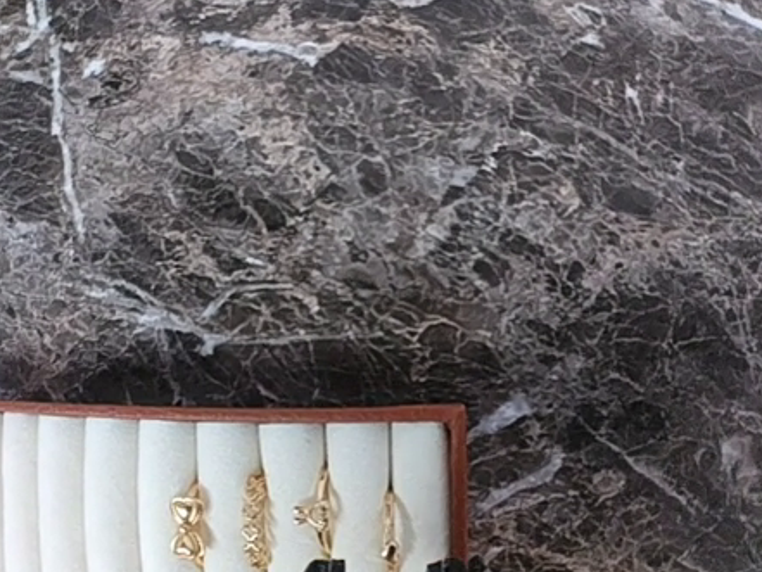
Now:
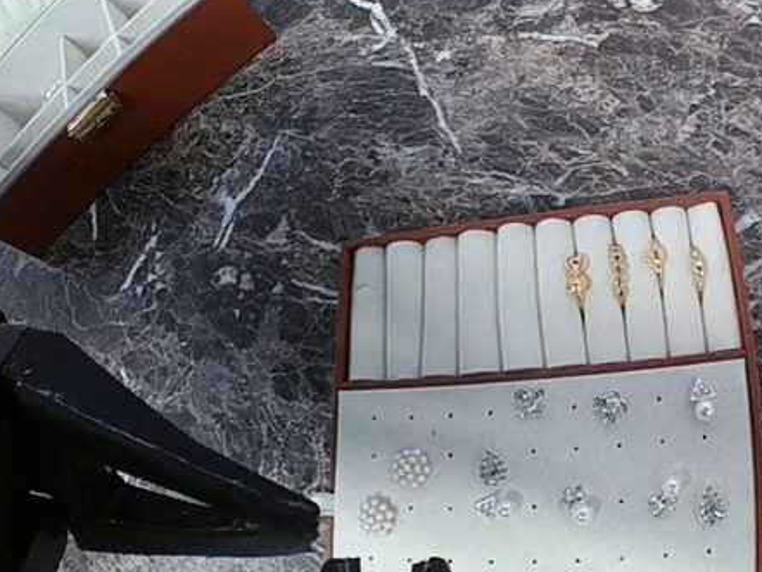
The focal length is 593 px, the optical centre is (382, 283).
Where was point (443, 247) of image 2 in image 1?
[20, 433]
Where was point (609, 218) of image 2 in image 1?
[254, 428]
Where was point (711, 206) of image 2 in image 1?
[432, 427]
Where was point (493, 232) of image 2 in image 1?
[80, 425]
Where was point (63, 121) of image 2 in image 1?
out of view
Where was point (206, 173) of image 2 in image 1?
out of view
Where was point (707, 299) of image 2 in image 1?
out of view
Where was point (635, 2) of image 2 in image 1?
out of view
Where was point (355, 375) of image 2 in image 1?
out of view
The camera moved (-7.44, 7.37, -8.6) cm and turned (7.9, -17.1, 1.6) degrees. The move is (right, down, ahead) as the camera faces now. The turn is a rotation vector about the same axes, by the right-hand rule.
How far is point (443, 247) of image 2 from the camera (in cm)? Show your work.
In image 1: (20, 433)
Lens distortion: too large to triangulate
Depth by eye ≈ 23.2 cm
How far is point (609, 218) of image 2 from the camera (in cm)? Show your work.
In image 1: (254, 428)
Lens distortion: too large to triangulate
Depth by eye ≈ 20.7 cm
